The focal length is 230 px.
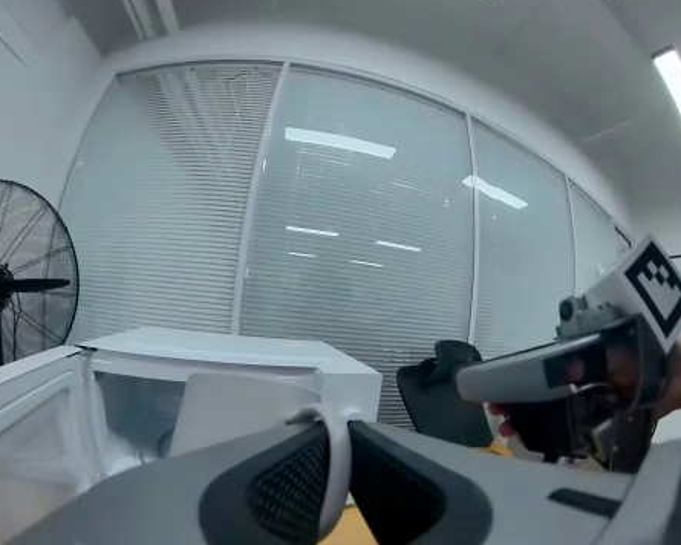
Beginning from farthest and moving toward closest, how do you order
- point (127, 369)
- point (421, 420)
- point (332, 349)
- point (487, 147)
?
1. point (487, 147)
2. point (421, 420)
3. point (332, 349)
4. point (127, 369)

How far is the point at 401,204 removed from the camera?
42.38 inches

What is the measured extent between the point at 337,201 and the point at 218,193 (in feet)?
1.686

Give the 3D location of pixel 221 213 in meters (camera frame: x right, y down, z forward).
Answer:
(-0.494, -0.258, 0.907)

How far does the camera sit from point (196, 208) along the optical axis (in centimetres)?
88.7

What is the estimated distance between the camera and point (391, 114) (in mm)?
1157

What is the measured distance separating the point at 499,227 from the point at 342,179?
922 millimetres

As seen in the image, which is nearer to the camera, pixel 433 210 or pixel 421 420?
pixel 421 420

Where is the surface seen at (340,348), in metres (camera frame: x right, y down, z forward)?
(0.001, 0.314, 0.922)

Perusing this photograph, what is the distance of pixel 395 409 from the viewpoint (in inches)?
36.28

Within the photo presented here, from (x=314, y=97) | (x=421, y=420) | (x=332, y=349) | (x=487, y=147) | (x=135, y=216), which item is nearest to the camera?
(x=332, y=349)

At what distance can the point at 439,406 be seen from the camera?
2.457ft

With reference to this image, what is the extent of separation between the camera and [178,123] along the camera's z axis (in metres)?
0.923

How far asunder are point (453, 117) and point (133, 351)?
5.824 ft

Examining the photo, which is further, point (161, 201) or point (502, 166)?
point (502, 166)

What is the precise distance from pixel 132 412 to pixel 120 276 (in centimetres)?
74.6

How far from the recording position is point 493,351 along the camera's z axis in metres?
1.073

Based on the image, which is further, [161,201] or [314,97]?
[314,97]

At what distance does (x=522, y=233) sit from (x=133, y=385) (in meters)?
1.858

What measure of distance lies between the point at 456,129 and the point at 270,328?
1516mm

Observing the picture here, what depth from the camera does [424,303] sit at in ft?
3.364

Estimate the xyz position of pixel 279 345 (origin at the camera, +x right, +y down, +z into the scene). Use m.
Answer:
(-0.131, 0.153, 0.463)

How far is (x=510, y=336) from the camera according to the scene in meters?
1.111
